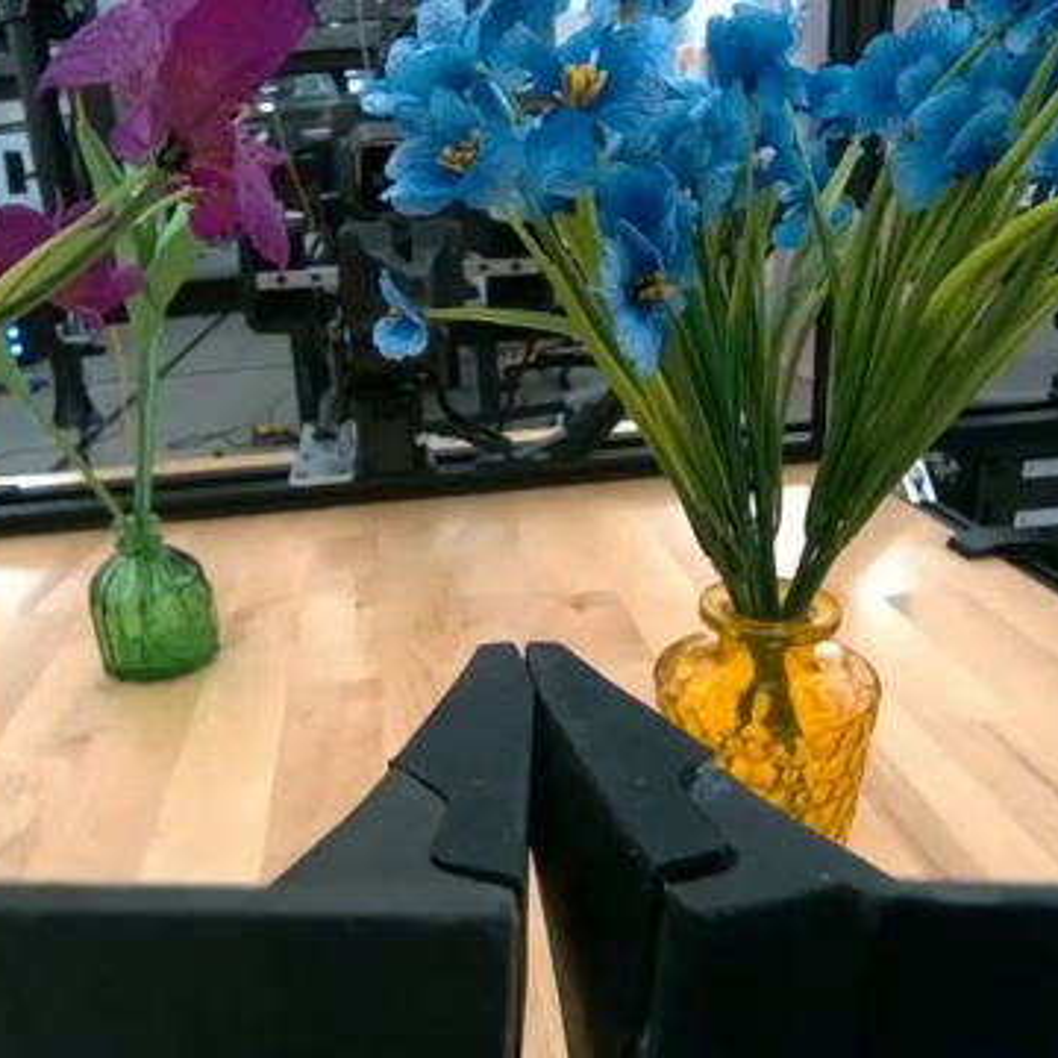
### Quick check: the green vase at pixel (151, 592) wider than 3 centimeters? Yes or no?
Yes

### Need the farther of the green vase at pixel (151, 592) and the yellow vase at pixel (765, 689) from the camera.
I'd go with the green vase.

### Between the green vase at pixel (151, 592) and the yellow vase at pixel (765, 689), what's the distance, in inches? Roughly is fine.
Straight line: 13 inches.

